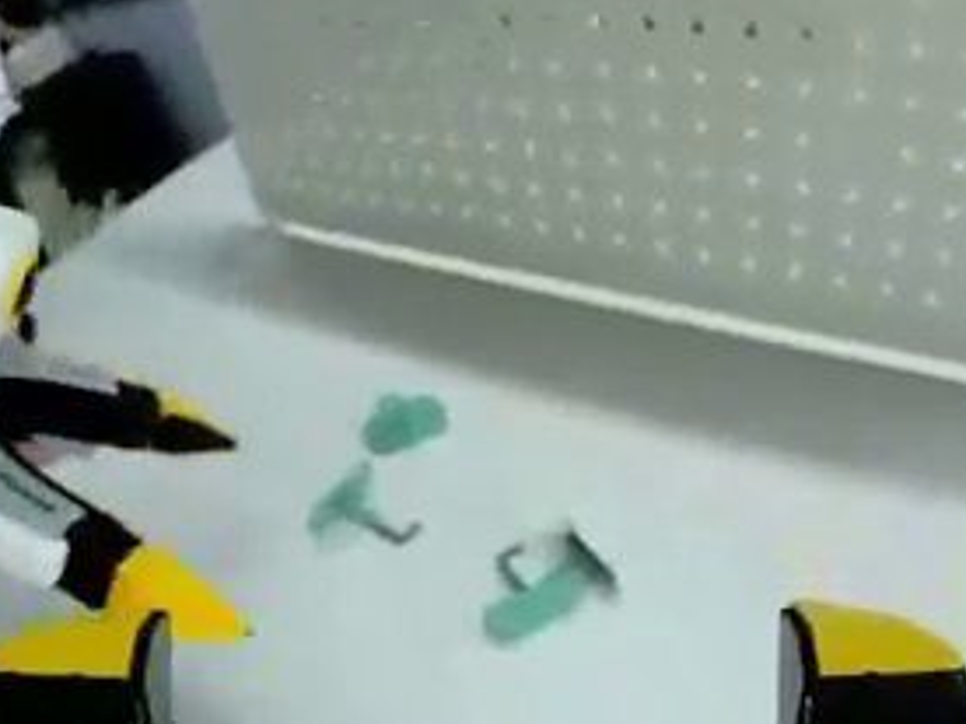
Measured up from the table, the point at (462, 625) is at 0.000 m.
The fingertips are 0.168 m off the table.
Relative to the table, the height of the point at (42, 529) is 0.130 m.
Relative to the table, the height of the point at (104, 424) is 0.097 m.
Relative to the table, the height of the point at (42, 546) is 0.128 m.
